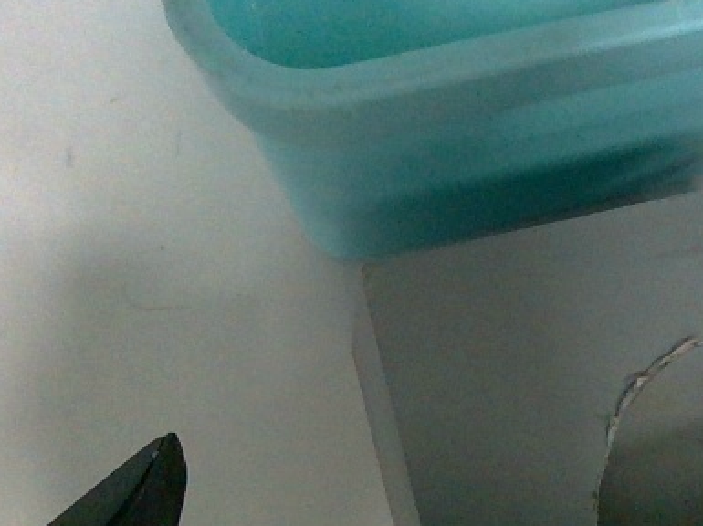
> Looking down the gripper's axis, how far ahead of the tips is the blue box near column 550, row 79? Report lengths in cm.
The blue box near column 550, row 79: 0.7 cm.
